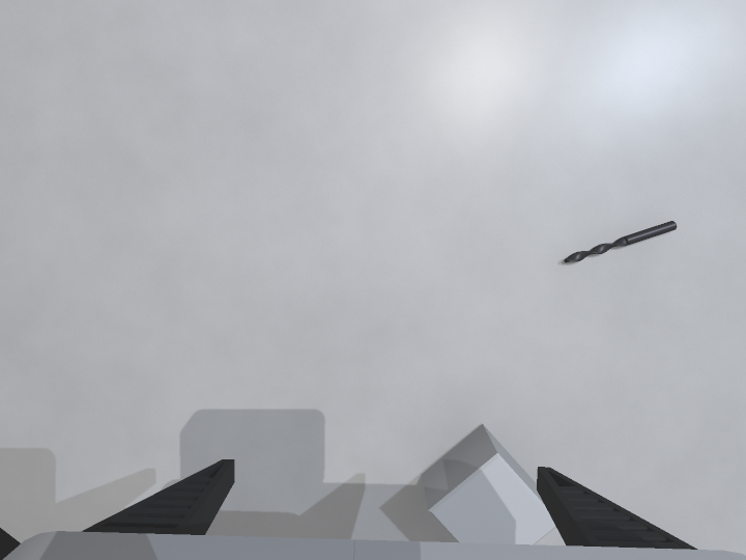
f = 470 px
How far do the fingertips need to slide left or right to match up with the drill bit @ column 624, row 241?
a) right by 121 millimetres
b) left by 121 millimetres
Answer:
a
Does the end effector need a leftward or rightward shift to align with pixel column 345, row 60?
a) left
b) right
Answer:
a
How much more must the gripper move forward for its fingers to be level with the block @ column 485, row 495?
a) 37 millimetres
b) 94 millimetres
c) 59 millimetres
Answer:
c
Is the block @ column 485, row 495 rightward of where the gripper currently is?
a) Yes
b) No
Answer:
a
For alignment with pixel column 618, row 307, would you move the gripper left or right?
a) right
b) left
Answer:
a
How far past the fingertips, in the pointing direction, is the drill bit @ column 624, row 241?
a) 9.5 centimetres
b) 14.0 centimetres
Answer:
a
